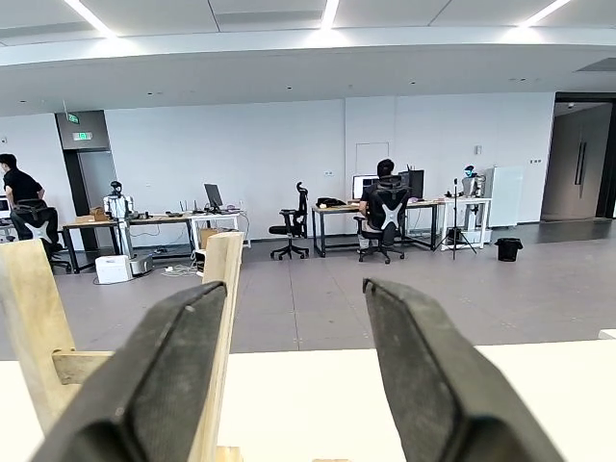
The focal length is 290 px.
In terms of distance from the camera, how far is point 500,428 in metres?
0.05

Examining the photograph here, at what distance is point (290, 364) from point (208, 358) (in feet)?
1.22

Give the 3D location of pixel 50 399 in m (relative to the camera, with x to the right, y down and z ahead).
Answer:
(-0.187, 0.106, 0.213)

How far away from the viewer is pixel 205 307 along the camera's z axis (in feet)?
0.27

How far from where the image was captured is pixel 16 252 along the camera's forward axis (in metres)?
0.21

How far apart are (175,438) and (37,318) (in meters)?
0.22

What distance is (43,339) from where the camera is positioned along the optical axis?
0.21m

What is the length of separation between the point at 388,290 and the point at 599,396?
422 mm

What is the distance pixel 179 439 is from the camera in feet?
0.22

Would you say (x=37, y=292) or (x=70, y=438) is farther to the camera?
(x=37, y=292)

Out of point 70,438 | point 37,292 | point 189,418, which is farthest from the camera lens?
point 37,292

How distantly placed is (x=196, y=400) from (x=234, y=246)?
82 millimetres

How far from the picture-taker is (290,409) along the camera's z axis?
34.7 cm

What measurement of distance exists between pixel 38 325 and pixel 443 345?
27.0 cm

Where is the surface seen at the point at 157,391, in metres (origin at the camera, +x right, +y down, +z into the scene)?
(-0.029, 0.027, 0.058)

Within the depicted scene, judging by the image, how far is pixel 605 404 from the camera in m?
0.31

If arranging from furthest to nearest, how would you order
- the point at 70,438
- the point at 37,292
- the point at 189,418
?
1. the point at 37,292
2. the point at 189,418
3. the point at 70,438

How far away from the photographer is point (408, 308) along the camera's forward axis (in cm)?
7.3

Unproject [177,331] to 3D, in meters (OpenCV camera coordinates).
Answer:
(-0.029, 0.017, 0.067)

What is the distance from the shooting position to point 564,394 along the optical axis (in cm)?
33.4

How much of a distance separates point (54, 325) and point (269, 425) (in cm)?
22.9

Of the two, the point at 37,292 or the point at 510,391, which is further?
the point at 37,292
